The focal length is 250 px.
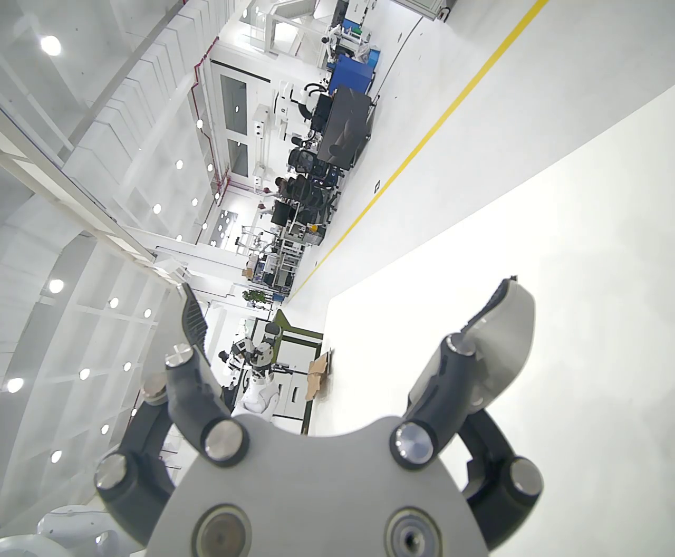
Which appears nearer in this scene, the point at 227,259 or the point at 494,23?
the point at 494,23

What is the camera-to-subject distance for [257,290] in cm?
535.5

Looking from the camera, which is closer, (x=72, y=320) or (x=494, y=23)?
(x=494, y=23)

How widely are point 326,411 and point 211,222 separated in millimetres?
6738

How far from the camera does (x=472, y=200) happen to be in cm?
129.8

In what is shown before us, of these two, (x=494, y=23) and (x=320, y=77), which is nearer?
(x=494, y=23)

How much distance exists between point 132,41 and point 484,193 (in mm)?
6144

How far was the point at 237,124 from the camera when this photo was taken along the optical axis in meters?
6.491

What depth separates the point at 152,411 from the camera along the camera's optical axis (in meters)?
0.074

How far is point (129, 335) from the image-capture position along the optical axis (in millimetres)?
5171

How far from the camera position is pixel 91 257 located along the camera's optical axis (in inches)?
159.33

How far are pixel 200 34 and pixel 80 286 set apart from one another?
5325 mm

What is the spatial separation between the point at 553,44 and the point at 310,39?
6.191m

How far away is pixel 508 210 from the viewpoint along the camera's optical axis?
0.985ft

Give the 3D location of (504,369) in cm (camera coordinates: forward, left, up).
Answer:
(7.4, -5.2, -3.1)

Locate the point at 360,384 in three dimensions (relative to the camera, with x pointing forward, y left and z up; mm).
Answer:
(561, -58, -261)

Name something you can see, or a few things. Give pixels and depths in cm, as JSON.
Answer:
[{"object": "carton", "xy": [319, 371], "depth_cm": 77.6}]

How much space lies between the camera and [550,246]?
0.787 ft
